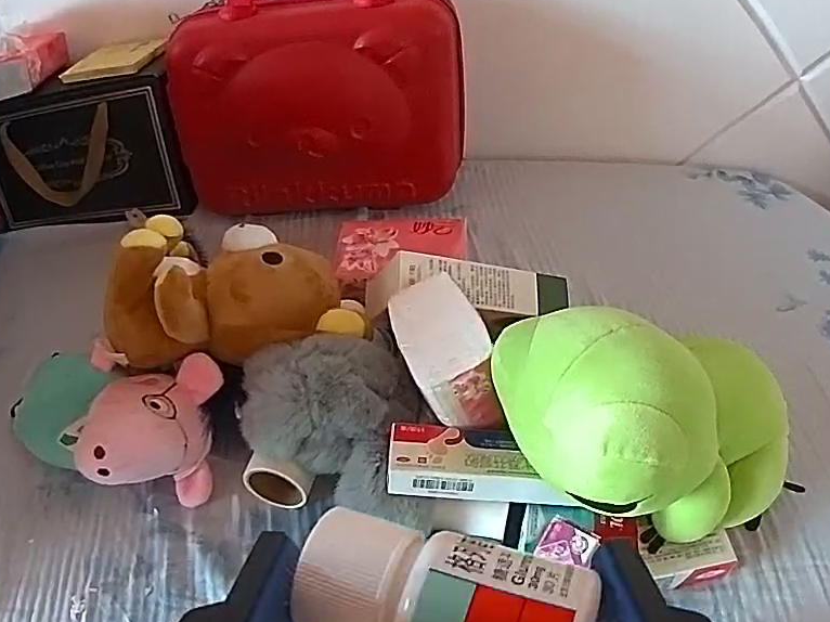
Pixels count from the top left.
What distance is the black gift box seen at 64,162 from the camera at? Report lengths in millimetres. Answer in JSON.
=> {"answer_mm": 661}
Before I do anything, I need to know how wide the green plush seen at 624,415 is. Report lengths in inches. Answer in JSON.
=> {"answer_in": 3.8}
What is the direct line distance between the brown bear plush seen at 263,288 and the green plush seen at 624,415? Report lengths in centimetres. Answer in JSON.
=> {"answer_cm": 25.4}
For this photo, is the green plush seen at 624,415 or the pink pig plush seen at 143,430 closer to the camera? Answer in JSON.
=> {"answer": "green plush"}
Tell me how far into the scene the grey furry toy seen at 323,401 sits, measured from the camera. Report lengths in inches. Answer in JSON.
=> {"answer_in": 15.8}
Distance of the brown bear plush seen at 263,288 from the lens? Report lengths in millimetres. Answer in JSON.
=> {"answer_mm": 432}
